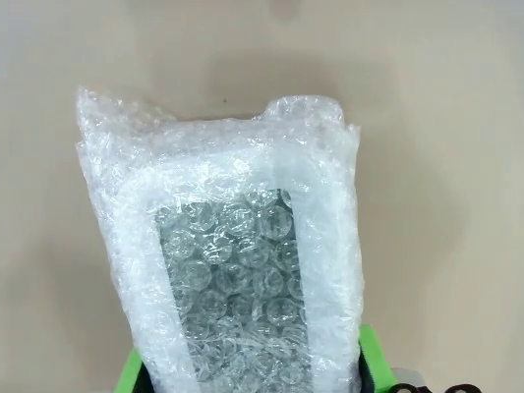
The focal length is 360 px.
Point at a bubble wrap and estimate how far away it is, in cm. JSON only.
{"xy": [227, 216], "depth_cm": 10.1}
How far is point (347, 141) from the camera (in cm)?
10.3
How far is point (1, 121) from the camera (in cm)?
14.8
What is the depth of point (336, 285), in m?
0.11
